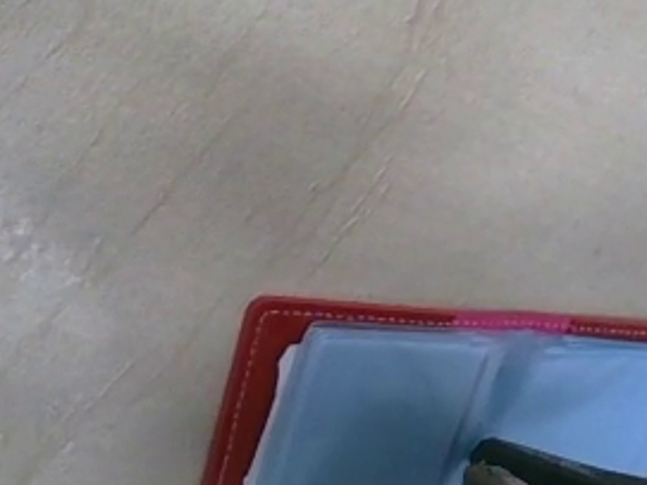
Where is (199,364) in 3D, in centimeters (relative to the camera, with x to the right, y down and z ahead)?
(-3.0, 3.0, 24.6)

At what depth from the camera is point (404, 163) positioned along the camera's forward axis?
0.250 metres

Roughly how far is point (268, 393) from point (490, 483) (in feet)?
0.423

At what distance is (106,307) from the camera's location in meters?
0.228

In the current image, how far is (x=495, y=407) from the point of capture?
0.289m

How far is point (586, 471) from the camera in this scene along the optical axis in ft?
0.874

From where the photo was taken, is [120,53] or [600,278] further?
[600,278]

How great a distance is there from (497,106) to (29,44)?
115 mm

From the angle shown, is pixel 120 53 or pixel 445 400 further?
pixel 445 400

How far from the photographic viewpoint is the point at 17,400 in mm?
226

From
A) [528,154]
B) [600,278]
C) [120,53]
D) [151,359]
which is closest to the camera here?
[120,53]

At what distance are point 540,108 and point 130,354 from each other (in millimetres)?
119

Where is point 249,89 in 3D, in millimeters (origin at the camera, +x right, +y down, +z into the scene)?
(-16, -33, 224)

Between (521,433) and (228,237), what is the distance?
0.380 ft

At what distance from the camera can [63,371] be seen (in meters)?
0.229

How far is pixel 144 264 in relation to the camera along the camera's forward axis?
0.228 meters

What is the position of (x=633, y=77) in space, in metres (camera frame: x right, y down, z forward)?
(0.079, -0.042, 0.274)

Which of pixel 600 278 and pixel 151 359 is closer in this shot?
pixel 151 359

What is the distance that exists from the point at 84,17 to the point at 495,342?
142 mm

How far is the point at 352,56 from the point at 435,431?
108 millimetres

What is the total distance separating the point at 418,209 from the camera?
0.258 metres

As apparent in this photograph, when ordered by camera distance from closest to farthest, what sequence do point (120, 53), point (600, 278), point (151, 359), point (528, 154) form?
point (120, 53) → point (151, 359) → point (528, 154) → point (600, 278)

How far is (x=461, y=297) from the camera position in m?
0.276
